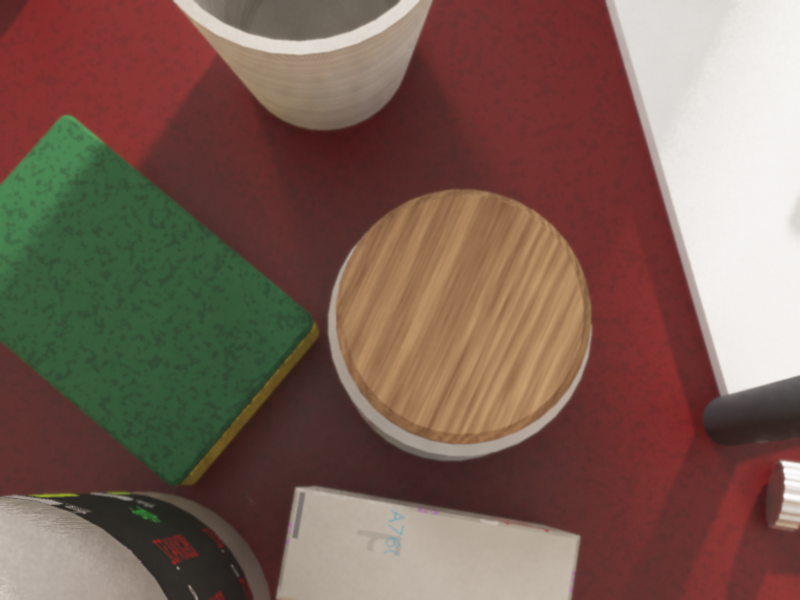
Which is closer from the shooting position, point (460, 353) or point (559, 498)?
point (460, 353)

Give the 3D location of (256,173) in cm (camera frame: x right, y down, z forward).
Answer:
(-4.3, -3.8, 41.2)

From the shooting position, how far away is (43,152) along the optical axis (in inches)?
15.02

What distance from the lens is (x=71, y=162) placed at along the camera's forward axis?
381 mm

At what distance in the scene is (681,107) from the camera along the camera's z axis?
404 millimetres

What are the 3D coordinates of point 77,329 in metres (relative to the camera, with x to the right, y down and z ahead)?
(-0.088, 0.008, 0.375)

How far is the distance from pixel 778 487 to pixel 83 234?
0.680ft

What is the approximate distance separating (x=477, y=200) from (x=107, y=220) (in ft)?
0.386

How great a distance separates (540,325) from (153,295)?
11.9 cm

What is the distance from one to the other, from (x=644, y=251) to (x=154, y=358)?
147 millimetres

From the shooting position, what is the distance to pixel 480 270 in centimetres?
31.3

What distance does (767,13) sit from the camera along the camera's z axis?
16.07 inches

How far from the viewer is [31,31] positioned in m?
0.418

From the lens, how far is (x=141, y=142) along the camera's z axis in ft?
1.356

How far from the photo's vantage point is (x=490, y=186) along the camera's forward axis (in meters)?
0.412

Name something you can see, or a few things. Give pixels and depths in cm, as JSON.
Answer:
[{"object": "sponge", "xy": [137, 305], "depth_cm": 37.6}]

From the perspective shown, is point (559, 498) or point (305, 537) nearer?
point (305, 537)

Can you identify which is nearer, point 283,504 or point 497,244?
point 497,244
